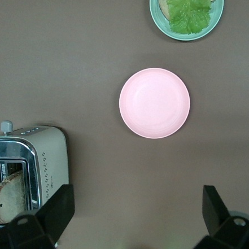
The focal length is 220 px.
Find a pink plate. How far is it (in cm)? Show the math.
Position in the image: (154, 102)
Edge pixels: (119, 103), (190, 103)
Size in pixels = 190 - 119 = 71 px
True size ≈ 20.1 cm
Distance from the camera = focal length * true size / size in pixels = 220 * 20.1 / 71 = 62.3 cm
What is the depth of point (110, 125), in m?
0.653
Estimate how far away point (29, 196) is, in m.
0.510
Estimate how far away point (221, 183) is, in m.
0.664
